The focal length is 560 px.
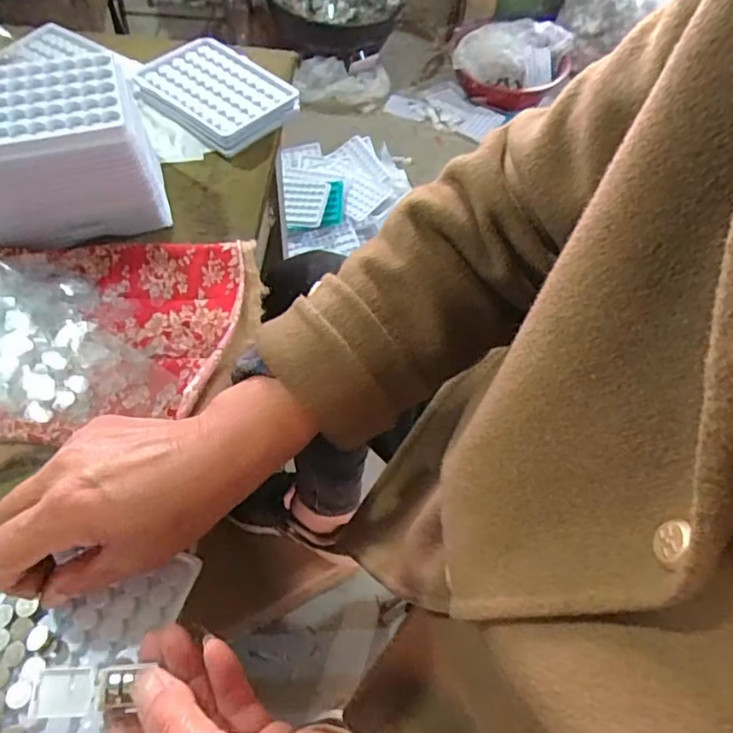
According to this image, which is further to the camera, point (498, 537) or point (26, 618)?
point (26, 618)

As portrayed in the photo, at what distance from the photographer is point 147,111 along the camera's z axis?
1.652 feet

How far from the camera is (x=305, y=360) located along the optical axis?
11.45 inches

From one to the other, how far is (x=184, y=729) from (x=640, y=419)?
0.209 metres

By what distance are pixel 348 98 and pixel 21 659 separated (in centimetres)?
166.9

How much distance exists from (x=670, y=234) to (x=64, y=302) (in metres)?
0.370

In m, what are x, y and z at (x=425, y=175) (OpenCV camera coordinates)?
(0.159, -0.518, 1.512)

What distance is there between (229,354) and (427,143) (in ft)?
4.577

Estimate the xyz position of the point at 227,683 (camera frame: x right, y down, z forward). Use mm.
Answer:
(-64, 145, 259)

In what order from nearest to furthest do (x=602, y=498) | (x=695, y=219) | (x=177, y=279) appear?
(x=695, y=219) → (x=602, y=498) → (x=177, y=279)

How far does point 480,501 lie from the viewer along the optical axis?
0.234 m

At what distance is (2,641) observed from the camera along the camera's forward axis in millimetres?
286

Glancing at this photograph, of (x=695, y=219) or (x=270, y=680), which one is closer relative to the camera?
(x=695, y=219)

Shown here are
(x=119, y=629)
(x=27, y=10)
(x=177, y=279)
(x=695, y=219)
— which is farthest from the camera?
(x=27, y=10)

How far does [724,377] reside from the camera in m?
0.134

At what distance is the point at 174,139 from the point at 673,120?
1.423 ft

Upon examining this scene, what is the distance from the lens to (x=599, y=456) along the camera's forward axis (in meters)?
0.204

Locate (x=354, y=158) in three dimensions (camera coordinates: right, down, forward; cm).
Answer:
(-2.2, -38.3, 102.5)

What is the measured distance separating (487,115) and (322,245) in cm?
98.8

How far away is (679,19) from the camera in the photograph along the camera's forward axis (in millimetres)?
212

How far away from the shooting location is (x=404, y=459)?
47.2cm

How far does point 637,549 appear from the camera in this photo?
19.6cm

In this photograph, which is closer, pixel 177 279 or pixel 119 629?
pixel 119 629
